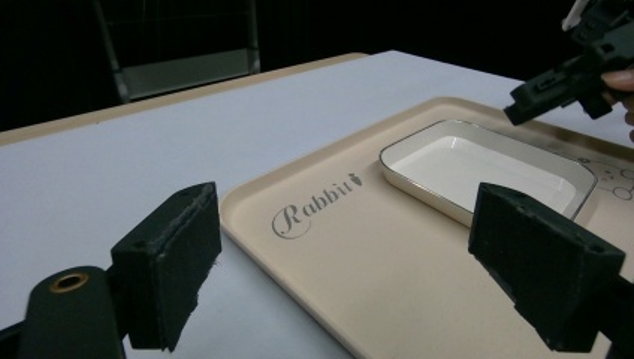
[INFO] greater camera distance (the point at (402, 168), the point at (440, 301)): point at (402, 168)
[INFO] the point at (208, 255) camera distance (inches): 3
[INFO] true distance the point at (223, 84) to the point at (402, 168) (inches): 13
